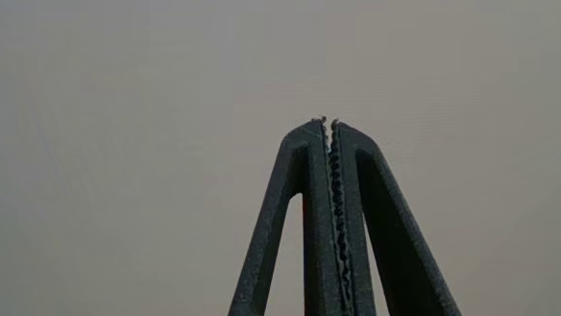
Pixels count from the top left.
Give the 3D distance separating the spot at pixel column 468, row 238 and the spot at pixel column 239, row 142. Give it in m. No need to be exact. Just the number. 0.25
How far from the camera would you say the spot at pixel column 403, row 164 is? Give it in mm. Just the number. 567
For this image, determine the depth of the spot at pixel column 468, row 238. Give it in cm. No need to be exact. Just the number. 62
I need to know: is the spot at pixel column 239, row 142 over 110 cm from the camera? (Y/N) N
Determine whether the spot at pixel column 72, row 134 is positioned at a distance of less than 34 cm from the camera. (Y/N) N
